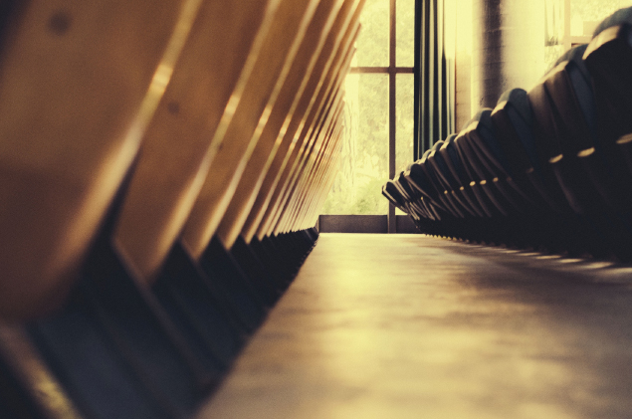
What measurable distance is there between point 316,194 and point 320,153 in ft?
4.60

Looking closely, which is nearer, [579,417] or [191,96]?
[579,417]

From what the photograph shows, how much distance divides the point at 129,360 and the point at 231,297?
0.62m

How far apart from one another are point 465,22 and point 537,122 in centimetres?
802

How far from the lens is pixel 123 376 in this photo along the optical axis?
612mm

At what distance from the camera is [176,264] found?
3.12ft

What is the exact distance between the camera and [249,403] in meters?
0.72

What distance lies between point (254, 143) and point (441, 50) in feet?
30.7

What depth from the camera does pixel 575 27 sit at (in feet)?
33.4

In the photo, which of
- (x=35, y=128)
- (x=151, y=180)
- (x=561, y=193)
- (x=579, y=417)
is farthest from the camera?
(x=561, y=193)

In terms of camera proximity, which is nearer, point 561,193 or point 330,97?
point 561,193

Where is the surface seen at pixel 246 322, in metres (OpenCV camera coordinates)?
(-0.10, 0.17, 1.14)

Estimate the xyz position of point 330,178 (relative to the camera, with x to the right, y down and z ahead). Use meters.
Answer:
(0.15, -0.31, 7.65)

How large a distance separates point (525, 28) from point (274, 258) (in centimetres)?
546

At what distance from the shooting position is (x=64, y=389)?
1.80 feet

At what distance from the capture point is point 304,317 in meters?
1.34

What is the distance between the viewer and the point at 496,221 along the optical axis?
444 centimetres

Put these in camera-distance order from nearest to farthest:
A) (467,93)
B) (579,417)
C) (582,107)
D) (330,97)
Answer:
(579,417), (582,107), (330,97), (467,93)

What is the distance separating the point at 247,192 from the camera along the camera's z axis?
138cm

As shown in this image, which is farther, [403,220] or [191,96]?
[403,220]

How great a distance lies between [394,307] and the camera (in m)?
1.51

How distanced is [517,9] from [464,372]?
6.61 meters

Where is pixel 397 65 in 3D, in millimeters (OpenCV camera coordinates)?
(1158, -2047, 10609)
